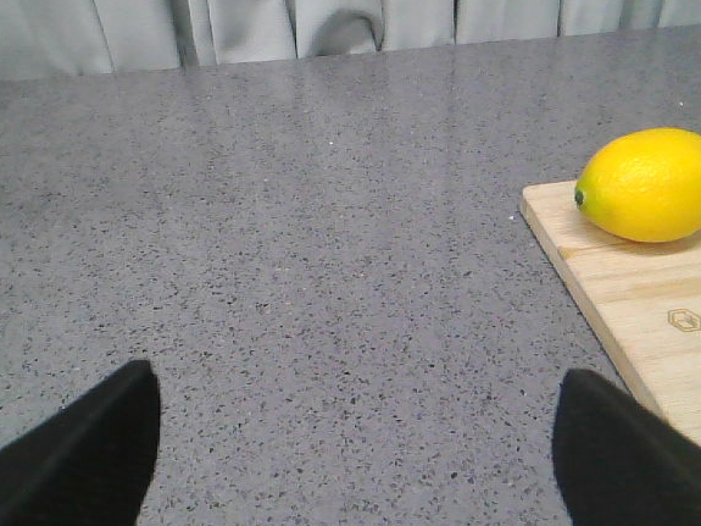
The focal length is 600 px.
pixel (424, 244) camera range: 39.7 centimeters
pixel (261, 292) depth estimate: 37.0 centimeters
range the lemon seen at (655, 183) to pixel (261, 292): 23.1 centimeters
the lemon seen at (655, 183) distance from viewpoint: 31.8 centimeters
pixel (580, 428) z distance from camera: 10.6 centimeters
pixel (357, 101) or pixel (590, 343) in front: pixel (590, 343)
